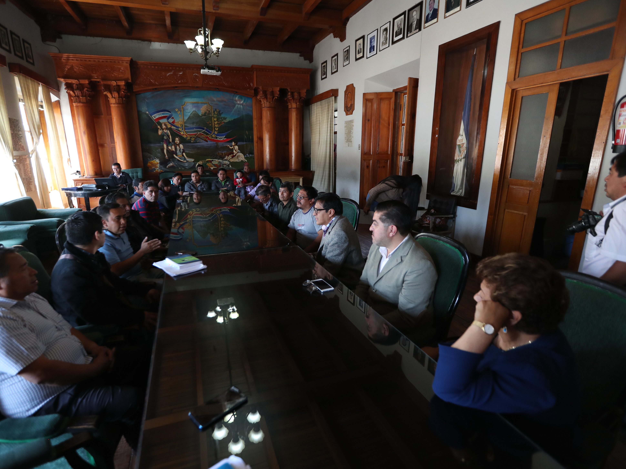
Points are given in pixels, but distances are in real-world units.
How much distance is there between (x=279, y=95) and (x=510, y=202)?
23.4 feet

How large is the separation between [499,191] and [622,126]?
1.32 metres

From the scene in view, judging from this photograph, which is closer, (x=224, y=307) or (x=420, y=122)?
(x=224, y=307)

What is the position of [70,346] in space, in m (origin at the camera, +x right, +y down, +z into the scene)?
(-1.05, 0.48, 1.37)

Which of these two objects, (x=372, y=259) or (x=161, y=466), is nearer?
(x=161, y=466)

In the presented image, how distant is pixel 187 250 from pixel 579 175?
5053 mm

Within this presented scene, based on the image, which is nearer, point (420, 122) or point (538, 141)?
point (538, 141)

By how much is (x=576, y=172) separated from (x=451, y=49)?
233cm

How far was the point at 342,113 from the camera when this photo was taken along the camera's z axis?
759cm

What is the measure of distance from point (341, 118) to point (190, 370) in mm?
7466

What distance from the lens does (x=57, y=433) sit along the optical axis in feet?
3.13

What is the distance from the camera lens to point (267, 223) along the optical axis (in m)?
3.20

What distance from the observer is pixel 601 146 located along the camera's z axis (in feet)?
9.39

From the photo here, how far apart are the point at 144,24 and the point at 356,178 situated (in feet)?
20.8

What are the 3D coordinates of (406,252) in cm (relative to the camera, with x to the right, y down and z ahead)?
(48, 9, 170)

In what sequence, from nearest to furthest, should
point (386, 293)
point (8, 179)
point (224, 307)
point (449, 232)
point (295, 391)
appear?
point (295, 391) → point (224, 307) → point (386, 293) → point (449, 232) → point (8, 179)

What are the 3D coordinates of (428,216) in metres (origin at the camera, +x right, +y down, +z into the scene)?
(1.46, -0.23, 4.19)

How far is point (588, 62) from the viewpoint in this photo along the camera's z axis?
2921mm

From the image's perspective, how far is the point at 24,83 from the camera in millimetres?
5712

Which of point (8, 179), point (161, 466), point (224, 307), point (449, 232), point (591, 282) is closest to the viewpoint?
point (161, 466)

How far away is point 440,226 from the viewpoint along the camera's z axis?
4243 millimetres

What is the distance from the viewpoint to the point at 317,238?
115 inches

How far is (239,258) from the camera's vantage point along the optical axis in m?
2.12
